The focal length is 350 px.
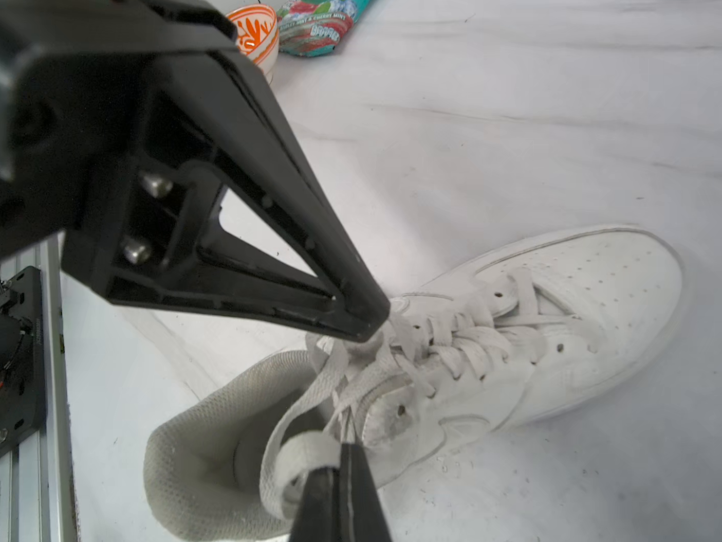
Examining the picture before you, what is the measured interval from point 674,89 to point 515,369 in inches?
10.97

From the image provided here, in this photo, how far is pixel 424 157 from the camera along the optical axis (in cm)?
32.0

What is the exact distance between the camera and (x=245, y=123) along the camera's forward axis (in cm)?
8.0

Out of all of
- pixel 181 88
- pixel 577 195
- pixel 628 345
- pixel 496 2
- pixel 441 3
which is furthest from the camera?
pixel 441 3

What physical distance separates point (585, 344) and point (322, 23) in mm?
431

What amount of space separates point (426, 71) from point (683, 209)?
0.25 m

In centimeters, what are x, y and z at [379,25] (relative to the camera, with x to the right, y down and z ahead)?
(2.1, -28.2, 42.5)

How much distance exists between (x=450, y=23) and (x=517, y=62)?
102 millimetres

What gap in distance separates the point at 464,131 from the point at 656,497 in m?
0.27

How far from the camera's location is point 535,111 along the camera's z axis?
309 mm

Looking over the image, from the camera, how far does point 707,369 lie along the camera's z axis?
0.20m

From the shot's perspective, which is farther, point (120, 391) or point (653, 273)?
point (120, 391)

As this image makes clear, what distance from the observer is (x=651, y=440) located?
19.6 centimetres

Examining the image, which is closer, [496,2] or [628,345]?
[628,345]

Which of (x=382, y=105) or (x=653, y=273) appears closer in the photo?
(x=653, y=273)

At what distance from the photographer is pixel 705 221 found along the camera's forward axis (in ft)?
0.78

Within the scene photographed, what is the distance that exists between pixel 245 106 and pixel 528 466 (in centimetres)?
22.3

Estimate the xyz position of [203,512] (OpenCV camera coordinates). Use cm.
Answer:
(-6.5, 9.2, 13.7)

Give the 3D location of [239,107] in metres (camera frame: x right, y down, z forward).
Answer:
(-0.030, -0.037, 0.081)

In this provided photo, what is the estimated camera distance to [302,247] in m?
0.09

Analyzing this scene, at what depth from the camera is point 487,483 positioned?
0.20 meters

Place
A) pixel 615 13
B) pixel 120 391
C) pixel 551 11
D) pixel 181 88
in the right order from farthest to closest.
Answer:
pixel 551 11 > pixel 615 13 > pixel 120 391 > pixel 181 88

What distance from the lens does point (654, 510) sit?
18.4 centimetres
